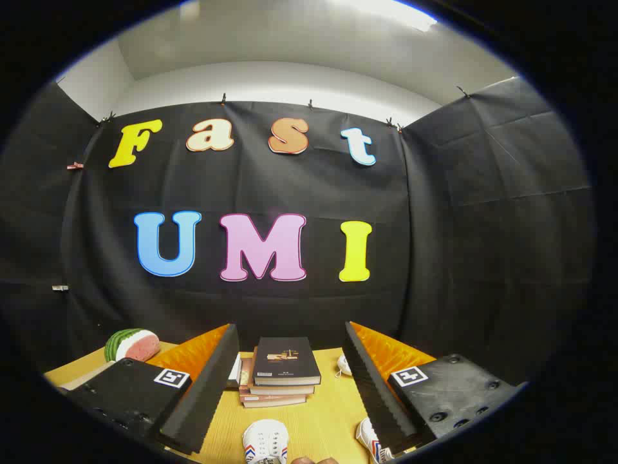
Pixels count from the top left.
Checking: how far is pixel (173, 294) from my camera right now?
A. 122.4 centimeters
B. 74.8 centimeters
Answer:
B
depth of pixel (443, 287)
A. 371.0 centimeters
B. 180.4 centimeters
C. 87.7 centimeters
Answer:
C
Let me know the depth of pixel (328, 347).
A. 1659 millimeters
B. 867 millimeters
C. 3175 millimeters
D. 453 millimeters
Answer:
B
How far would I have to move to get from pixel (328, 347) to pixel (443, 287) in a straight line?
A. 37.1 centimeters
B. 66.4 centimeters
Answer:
B
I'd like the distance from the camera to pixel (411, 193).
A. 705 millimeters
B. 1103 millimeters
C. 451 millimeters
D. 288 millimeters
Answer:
B
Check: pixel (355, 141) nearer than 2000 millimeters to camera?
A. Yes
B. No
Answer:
A
